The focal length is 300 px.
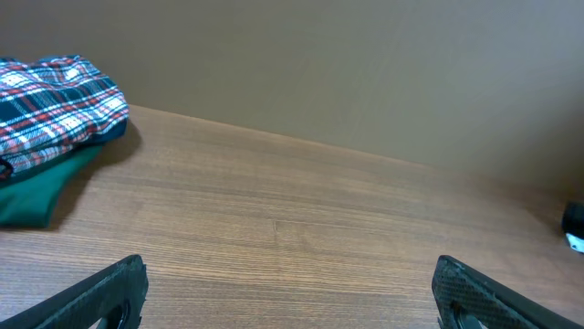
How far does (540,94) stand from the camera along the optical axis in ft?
2.169

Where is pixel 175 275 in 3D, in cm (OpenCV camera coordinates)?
(-11.2, 10.6, 28.2)

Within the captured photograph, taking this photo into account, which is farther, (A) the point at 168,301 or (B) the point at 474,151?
(B) the point at 474,151

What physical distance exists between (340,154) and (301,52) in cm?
22.2

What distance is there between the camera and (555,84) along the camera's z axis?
651 mm

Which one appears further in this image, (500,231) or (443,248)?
(500,231)

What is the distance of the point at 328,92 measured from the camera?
0.603 meters

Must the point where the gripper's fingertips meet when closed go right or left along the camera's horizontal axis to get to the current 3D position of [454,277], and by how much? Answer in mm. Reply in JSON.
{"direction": "right", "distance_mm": 47}

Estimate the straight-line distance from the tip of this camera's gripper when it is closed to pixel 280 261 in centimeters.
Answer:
24.9

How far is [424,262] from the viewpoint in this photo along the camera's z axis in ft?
1.320

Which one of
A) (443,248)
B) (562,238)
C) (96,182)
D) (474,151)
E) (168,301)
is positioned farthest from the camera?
(474,151)

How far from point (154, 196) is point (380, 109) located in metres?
0.477

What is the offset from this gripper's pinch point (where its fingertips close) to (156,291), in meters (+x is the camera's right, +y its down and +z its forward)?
(-0.121, 0.079, 0.168)

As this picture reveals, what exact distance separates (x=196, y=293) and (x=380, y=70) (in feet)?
1.692

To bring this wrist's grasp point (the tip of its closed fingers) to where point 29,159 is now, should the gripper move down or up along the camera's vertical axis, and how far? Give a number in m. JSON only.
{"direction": "up", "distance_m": 0.039}

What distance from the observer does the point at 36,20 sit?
0.483 metres

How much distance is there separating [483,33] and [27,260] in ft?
2.506

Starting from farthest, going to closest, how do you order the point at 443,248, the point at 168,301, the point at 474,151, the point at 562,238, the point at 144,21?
the point at 474,151 → the point at 562,238 → the point at 144,21 → the point at 443,248 → the point at 168,301

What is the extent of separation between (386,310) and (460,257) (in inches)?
7.60

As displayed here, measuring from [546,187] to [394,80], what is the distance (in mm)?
594

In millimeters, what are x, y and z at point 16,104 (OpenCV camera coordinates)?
(-290, -64, 309)

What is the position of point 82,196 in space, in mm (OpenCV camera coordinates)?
(-239, 36, 333)

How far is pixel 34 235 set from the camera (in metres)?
0.276

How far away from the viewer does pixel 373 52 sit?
0.571 metres

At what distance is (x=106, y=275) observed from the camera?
3.02 inches

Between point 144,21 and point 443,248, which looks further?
point 144,21

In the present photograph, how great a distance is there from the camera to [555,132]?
2.368ft
